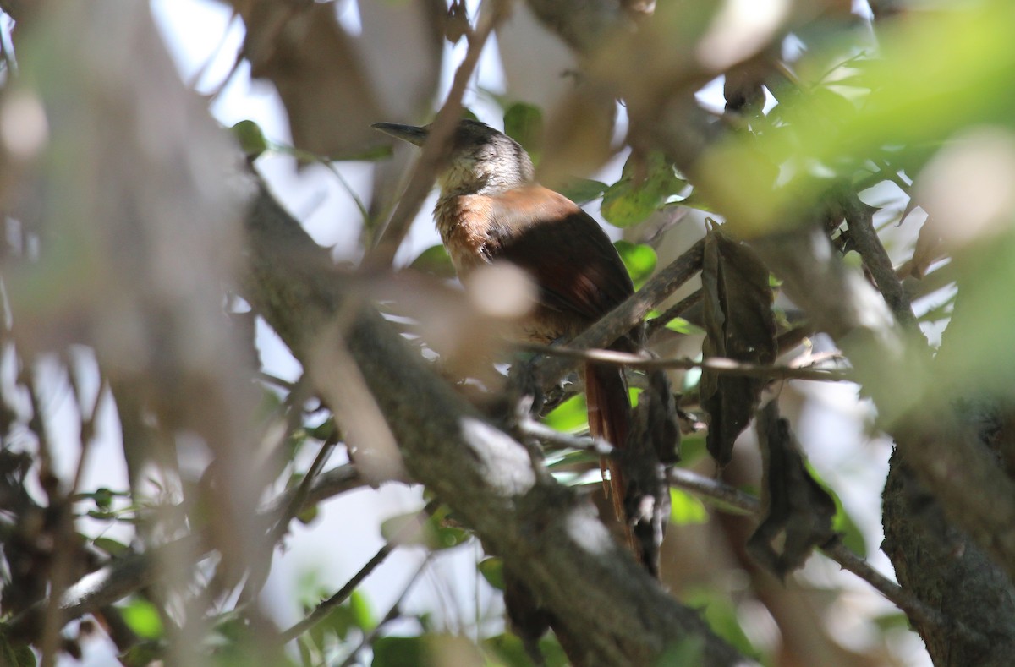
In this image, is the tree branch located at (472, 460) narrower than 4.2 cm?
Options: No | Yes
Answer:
Yes
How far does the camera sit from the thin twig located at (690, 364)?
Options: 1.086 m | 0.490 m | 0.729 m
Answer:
0.490 m
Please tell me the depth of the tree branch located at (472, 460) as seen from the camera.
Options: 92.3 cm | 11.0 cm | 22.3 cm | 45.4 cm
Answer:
45.4 cm
